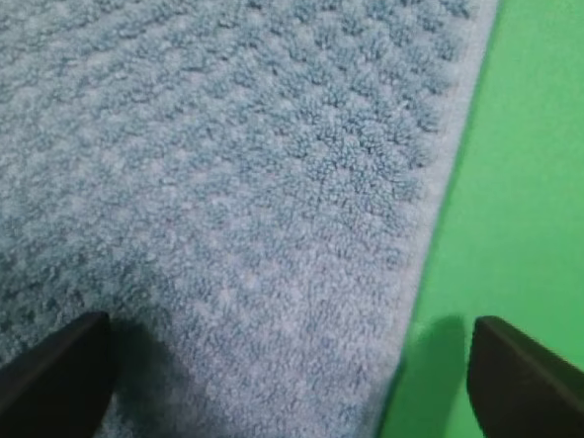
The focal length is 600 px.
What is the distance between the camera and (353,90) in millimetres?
100

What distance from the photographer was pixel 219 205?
10.1 cm

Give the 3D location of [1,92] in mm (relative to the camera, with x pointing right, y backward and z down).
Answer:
(-46, -96, -20)

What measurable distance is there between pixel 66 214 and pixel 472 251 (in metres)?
0.071

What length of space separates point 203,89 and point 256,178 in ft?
0.055

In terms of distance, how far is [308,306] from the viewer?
0.342 feet

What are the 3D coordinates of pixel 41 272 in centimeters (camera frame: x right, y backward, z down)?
(-4.2, -9.9, 0.9)

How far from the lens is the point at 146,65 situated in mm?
97

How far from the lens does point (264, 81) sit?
99 millimetres

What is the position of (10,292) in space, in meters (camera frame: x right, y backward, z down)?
(-0.047, -0.100, 0.012)

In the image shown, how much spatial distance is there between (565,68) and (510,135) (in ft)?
0.047

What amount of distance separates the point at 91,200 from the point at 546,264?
81 mm

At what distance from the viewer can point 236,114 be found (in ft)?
0.325

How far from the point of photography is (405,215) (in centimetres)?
10.3

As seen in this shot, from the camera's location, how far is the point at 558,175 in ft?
0.355

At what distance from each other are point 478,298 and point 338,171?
0.117 ft

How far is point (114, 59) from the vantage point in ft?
0.315
